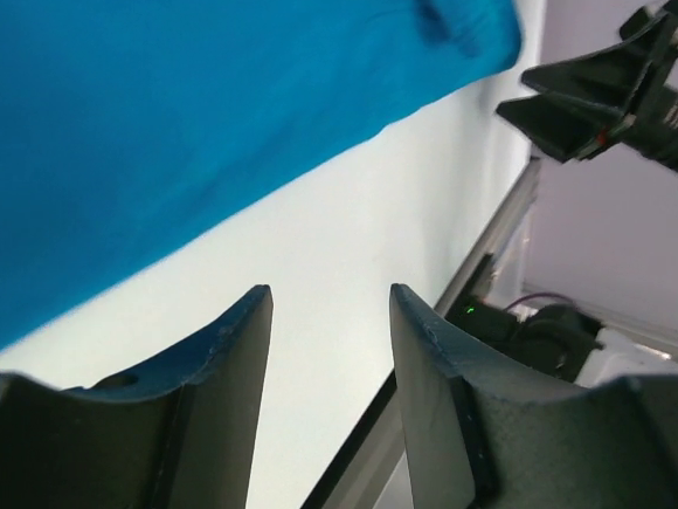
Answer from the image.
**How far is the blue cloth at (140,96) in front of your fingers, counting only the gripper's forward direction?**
6.0cm forward.

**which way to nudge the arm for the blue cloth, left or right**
Hmm, left.

